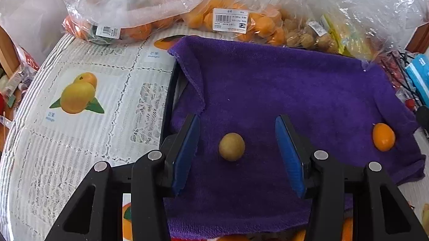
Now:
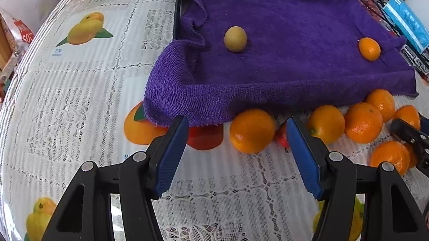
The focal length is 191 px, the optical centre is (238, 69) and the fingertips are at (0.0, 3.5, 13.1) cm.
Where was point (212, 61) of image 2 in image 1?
[204, 169]
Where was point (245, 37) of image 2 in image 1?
[243, 146]
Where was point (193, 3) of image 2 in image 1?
[191, 85]
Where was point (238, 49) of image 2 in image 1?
[233, 159]
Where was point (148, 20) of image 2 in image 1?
[141, 99]
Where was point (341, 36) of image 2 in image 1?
[356, 119]
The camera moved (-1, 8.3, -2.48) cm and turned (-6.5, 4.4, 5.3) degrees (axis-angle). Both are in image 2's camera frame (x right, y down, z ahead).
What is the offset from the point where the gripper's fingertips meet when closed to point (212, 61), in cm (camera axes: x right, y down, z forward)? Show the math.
Same point in image 1: (204, 169)
Lens distortion: too large to triangulate
Estimated depth ≈ 18.4 cm
Right of the camera = (x − centre x) × depth ÷ focal length = (212 − 238) × 18.4 ÷ 191 = -2.5 cm
Down from the camera = (y − centre y) × depth ÷ focal length = (61 − 69) × 18.4 ÷ 191 = -0.8 cm
Offset = (right, down, depth) − fingertips = (-2.5, -0.8, 18.4) − (0.0, 3.5, 13.1) = (-2.5, -4.3, 5.3) cm
Between the fingers? no
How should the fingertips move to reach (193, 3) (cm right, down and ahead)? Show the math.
Same point in image 1: (191, 85)
Lens distortion: too large to triangulate
Estimated depth ≈ 22.5 cm
Right of the camera ≈ -5.6 cm
Down from the camera ≈ -8.4 cm
Offset = (right, down, depth) − fingertips = (-5.6, -8.4, 22.5) − (0.0, 3.5, 13.1) = (-5.6, -11.9, 9.4) cm
Between the fingers? no
